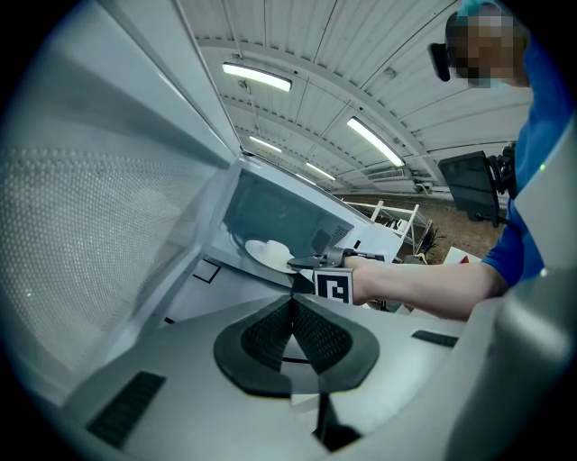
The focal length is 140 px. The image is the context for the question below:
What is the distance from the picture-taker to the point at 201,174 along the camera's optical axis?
141mm

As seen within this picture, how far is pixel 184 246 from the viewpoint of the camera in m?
0.17

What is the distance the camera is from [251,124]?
141.37 inches

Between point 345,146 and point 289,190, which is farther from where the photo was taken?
point 345,146

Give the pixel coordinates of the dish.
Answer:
[266, 254]

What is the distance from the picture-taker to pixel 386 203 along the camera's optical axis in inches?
126.20

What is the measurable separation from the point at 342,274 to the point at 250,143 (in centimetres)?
559.9

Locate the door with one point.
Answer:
(91,226)

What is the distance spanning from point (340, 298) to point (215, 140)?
0.657 feet

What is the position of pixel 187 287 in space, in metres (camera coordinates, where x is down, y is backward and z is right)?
(0.105, -0.205, -0.186)

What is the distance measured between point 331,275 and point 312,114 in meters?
3.44

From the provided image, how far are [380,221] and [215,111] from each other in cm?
386.9

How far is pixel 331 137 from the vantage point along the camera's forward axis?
2971mm

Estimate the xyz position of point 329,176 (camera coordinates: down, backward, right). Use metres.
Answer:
(-1.867, -4.483, 1.379)

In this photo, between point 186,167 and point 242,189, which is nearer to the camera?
point 186,167

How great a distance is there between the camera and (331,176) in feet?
14.69

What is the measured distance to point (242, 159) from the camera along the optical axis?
23.8cm

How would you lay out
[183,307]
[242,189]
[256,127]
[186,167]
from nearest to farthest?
1. [186,167]
2. [183,307]
3. [242,189]
4. [256,127]

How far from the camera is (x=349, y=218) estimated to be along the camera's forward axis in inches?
11.87
